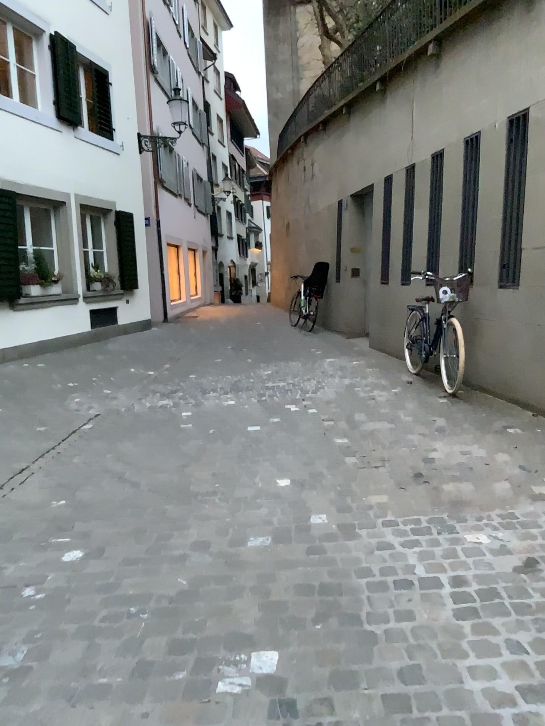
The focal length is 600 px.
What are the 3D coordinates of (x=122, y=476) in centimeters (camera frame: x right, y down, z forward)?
(-94, 76, 380)

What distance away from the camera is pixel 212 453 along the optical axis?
4113 mm

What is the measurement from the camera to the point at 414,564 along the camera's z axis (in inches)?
97.0

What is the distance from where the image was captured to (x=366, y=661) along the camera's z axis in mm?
1911

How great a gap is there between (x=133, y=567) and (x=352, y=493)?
1233mm

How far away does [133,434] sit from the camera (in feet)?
15.4

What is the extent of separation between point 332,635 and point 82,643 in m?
0.87

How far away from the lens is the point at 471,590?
225 cm

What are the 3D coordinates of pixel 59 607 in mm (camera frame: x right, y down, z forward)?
(-826, 984, 2359)

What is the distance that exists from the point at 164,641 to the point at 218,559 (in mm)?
588

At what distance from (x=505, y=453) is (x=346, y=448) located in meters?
0.99

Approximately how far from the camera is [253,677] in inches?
73.9

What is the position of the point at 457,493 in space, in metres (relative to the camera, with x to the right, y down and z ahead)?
(0.97, 0.72, 3.14)

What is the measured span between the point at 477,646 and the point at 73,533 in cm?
198

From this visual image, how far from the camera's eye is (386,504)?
3082 millimetres

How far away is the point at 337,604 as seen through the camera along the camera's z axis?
7.32 feet

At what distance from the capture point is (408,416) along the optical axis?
15.2ft
